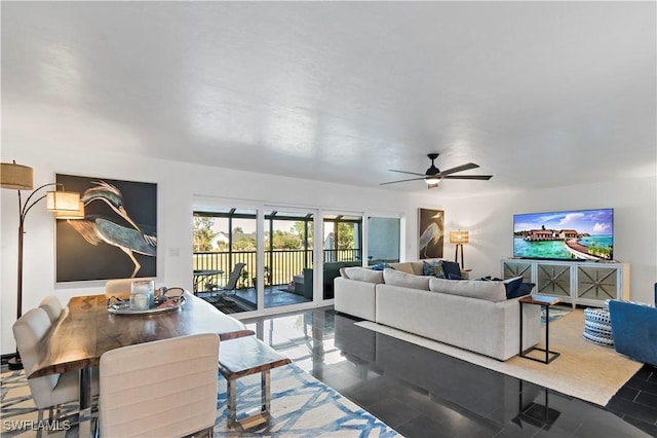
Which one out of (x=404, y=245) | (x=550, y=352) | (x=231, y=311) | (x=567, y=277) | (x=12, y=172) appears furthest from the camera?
(x=404, y=245)

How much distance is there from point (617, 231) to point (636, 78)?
17.2ft

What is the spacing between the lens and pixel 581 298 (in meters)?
6.10

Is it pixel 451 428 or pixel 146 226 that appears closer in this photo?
pixel 451 428

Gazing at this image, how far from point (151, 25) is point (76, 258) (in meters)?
3.48

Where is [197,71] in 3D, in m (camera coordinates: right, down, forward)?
(-0.86, -0.97, 2.12)

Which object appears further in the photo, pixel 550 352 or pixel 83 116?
pixel 550 352

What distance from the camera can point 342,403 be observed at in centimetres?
261

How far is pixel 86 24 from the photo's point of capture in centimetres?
163

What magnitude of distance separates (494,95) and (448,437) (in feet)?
8.07

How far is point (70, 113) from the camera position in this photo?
2852 mm

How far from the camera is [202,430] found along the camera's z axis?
169 cm

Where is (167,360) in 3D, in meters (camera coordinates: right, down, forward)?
(-0.75, 0.66, 1.50)

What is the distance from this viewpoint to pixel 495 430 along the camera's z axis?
2264mm

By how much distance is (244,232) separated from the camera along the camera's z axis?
5434 mm

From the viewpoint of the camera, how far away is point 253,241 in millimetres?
5496

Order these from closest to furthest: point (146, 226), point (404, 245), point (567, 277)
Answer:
point (146, 226), point (567, 277), point (404, 245)

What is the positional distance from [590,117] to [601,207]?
449 cm

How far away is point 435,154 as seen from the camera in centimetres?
406

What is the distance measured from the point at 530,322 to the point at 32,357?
449cm

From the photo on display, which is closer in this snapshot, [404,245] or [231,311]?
[231,311]

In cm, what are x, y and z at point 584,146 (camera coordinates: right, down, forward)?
(301, -85, 379)

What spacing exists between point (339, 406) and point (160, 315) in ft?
5.05
